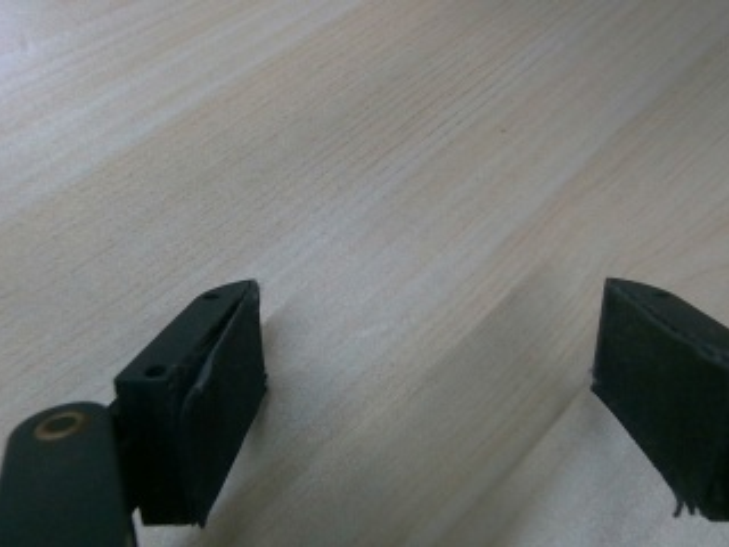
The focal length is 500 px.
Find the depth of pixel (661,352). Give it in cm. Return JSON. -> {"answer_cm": 7.2}
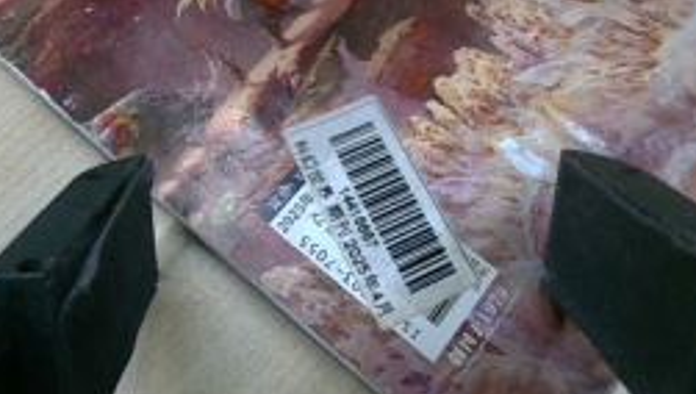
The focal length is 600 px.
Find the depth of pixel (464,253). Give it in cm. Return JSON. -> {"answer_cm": 11.1}
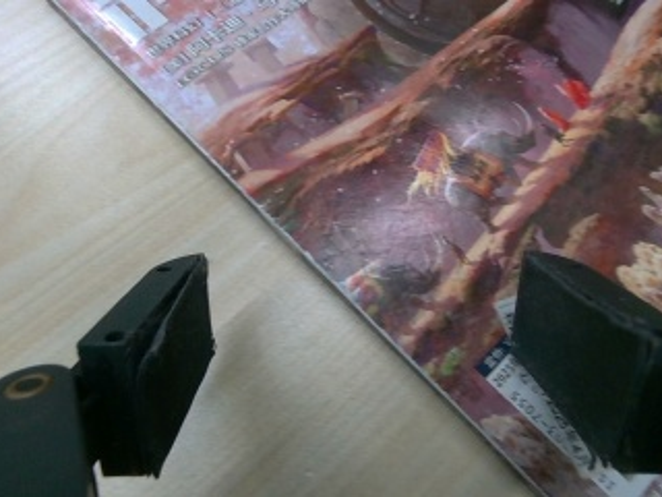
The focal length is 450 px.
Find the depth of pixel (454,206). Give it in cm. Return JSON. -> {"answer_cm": 12.5}
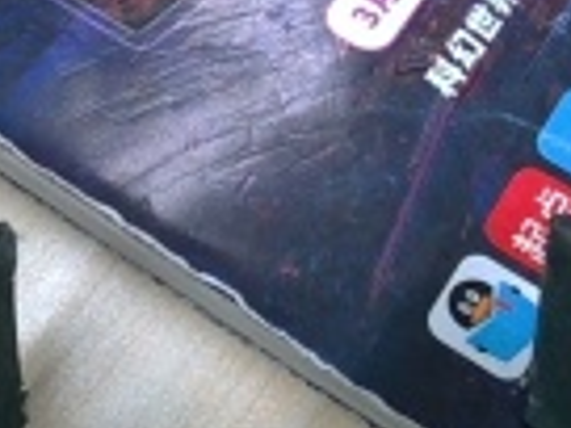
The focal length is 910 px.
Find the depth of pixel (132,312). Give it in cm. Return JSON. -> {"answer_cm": 11.5}
